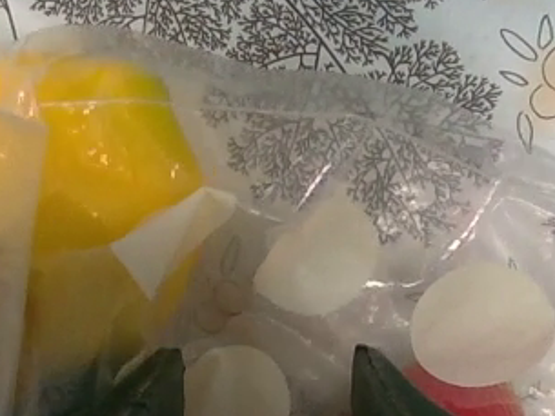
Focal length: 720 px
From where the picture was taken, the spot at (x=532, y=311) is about 6 in away.
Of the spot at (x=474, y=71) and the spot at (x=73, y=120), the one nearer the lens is the spot at (x=73, y=120).
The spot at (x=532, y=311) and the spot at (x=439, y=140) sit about 2 in from each other.
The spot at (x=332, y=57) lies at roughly 7 in from the camera.
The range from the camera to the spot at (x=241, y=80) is 7 in.
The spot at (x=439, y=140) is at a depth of 7 in.
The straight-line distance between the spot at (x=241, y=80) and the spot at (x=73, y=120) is 2 in.
